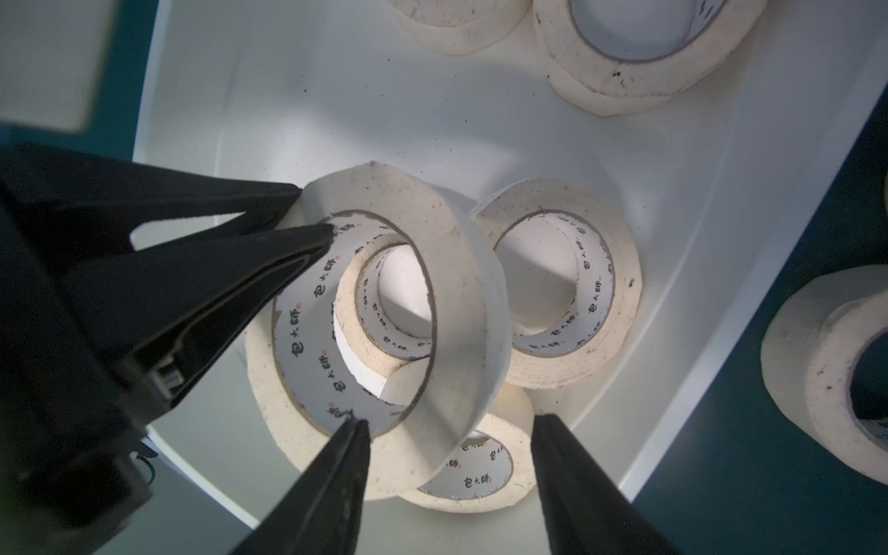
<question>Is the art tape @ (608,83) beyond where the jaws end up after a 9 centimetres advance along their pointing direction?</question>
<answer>Yes</answer>
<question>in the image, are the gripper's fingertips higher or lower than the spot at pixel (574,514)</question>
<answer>Higher</answer>
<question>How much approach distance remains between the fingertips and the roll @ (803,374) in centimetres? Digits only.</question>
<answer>7.9</answer>
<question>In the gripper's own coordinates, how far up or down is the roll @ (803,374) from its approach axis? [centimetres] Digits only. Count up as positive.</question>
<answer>-4.8</answer>
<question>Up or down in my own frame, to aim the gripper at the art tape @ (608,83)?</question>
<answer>up</answer>
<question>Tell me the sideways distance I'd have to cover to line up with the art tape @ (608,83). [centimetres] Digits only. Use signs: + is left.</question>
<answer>-9.6</answer>
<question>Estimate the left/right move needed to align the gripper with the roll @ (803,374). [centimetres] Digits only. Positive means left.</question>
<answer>-21.5</answer>
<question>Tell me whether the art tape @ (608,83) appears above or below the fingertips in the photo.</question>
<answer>Above</answer>
